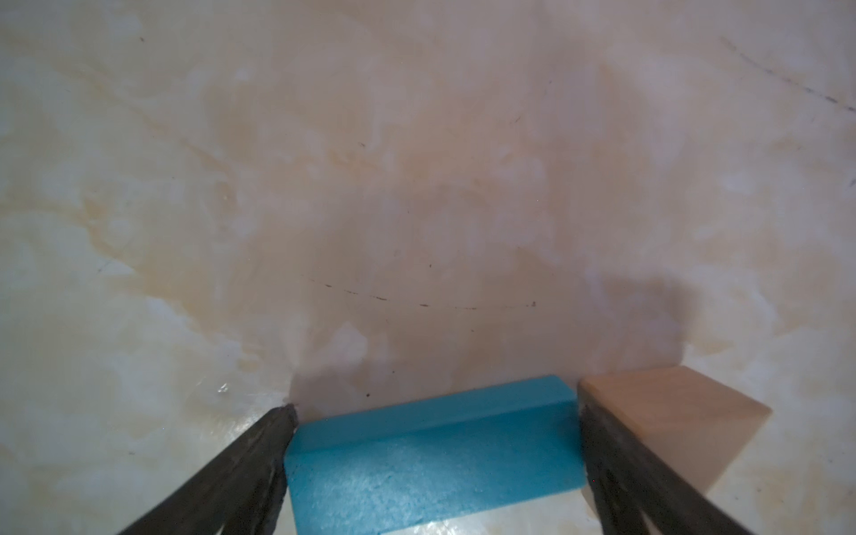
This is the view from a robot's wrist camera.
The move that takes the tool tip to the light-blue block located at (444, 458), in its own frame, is 0.00 meters to the right, 0.00 meters down and 0.01 meters back.
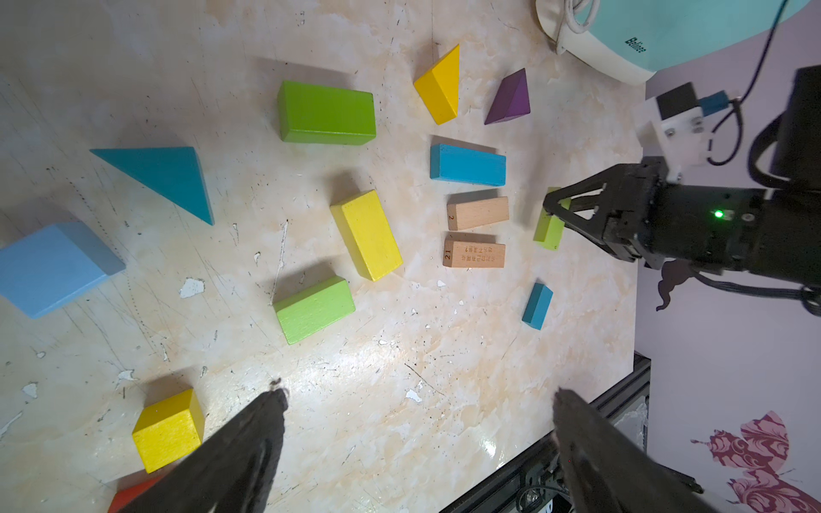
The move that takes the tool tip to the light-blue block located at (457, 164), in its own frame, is 0.04 meters to the right, 0.03 meters up and 0.21 meters forward.
